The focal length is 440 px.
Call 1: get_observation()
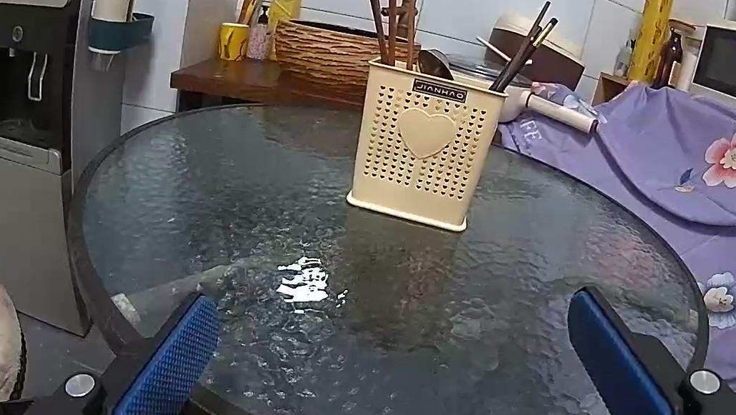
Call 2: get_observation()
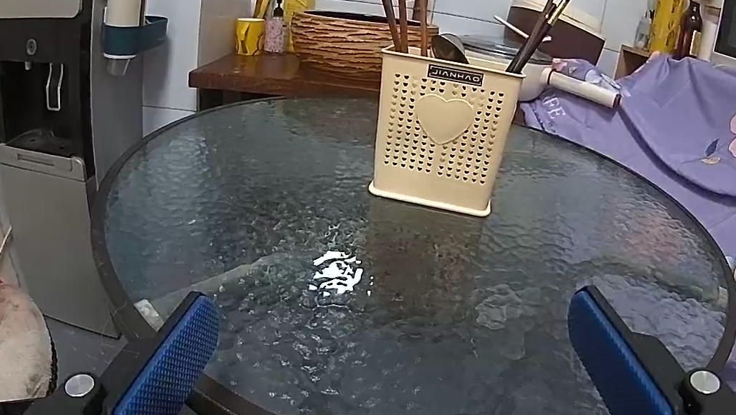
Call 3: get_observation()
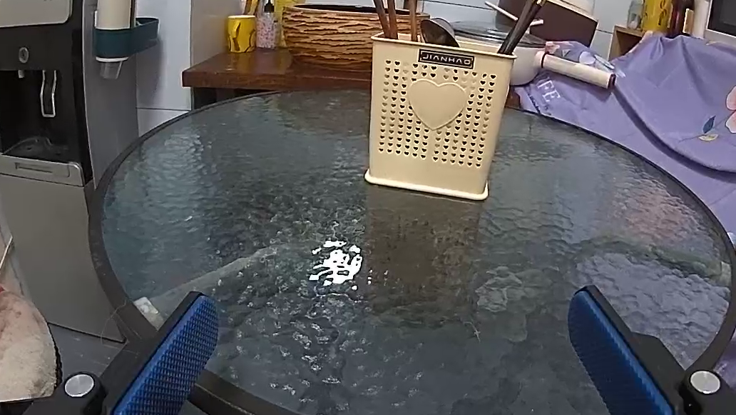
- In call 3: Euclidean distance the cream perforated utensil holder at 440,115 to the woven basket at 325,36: 61.9 centimetres
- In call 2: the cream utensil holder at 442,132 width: 12.9 centimetres
